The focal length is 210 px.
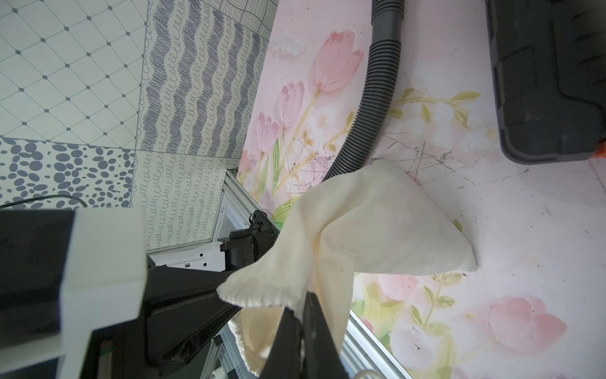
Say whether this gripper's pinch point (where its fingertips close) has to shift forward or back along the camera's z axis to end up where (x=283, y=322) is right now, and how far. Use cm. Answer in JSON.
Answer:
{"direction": "back", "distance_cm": 2.0}

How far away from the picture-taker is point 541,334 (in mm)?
233

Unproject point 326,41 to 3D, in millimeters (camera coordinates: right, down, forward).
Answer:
(54, -272, 432)

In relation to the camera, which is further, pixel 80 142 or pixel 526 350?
pixel 80 142

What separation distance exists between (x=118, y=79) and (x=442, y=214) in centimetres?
65.1

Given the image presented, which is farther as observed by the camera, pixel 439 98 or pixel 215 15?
pixel 215 15

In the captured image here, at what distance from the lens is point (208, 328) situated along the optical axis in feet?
0.52

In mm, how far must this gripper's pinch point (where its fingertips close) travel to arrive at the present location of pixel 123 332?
99

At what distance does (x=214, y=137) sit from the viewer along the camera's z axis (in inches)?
25.75

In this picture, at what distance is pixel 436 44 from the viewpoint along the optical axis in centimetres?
29.9

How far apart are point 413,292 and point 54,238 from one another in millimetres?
384

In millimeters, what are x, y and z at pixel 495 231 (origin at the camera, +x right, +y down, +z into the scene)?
(238, 52, 258)

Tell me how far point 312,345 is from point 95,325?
7.2cm

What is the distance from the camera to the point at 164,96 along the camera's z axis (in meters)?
0.52

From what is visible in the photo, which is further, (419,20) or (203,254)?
(203,254)

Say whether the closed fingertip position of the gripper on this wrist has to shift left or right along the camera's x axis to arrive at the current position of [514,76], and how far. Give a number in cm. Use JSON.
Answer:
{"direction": "right", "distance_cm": 19.4}

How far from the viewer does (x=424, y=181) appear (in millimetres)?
310

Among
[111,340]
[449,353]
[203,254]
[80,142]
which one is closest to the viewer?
[111,340]

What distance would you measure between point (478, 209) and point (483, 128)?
9.5 centimetres

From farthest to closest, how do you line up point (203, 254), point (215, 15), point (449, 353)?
point (215, 15) → point (203, 254) → point (449, 353)

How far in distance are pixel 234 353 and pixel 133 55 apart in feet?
2.67

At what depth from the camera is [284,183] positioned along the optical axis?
528 mm

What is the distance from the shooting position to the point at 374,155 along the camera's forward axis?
36.3 cm

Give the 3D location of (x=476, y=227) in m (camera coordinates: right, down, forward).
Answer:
(0.225, 0.051, 0.271)

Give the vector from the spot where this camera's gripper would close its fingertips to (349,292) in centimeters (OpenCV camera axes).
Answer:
(2.7, 0.6, 2.4)

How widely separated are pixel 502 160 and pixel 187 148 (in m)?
0.68

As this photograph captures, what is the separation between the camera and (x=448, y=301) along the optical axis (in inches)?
11.52
